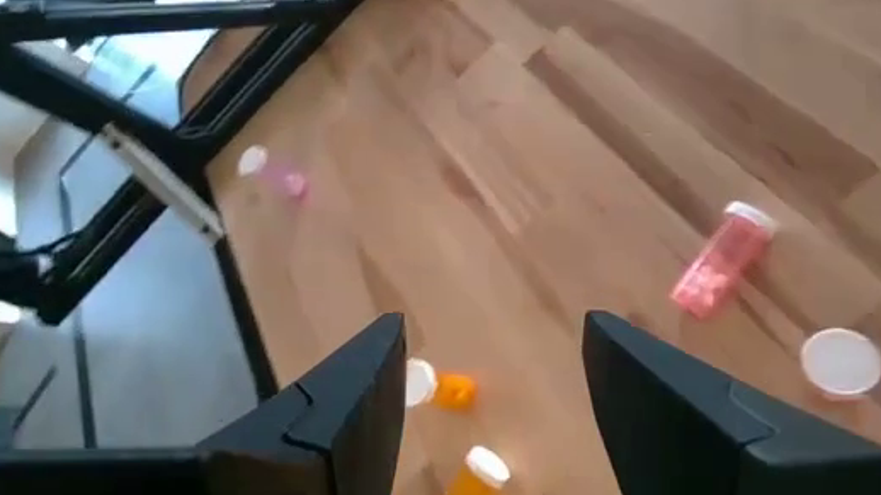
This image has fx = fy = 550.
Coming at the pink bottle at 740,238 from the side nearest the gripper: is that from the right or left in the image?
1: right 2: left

2

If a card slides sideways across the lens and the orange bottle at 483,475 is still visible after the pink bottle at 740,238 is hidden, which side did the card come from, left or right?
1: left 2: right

2

